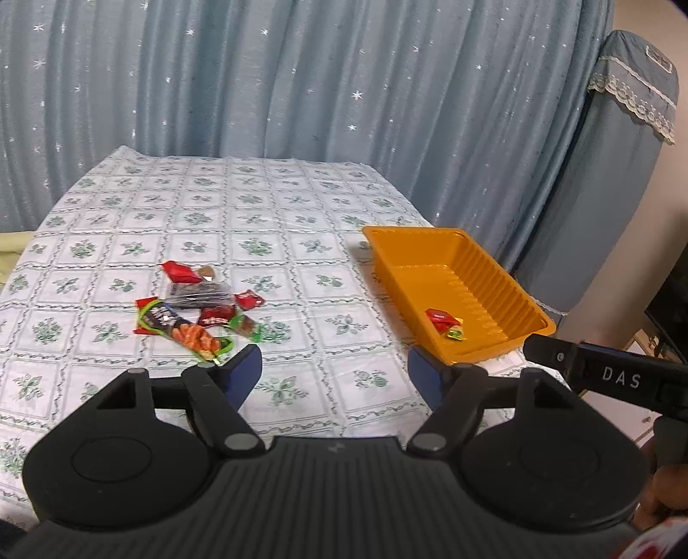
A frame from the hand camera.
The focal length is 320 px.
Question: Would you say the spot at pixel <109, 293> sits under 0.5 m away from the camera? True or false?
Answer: true

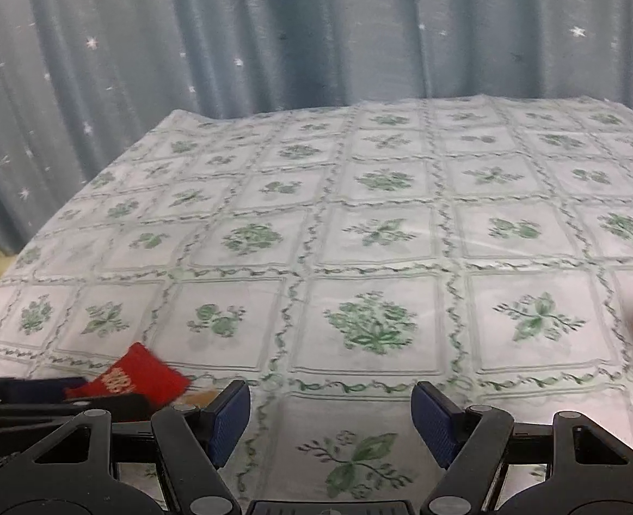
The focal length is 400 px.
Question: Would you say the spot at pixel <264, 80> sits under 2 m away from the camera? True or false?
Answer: true

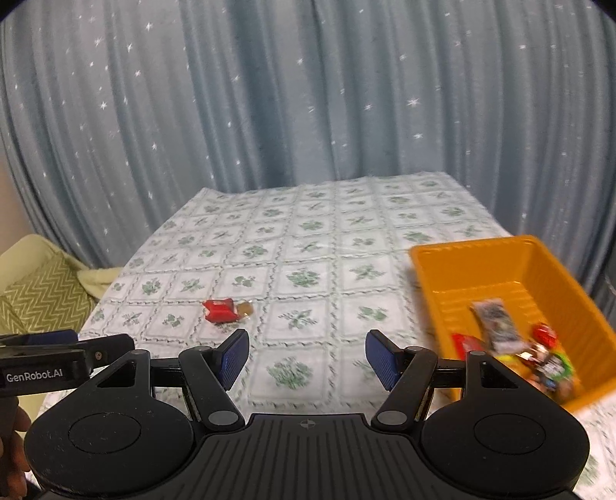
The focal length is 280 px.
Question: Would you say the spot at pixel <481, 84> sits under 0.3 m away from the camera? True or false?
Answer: false

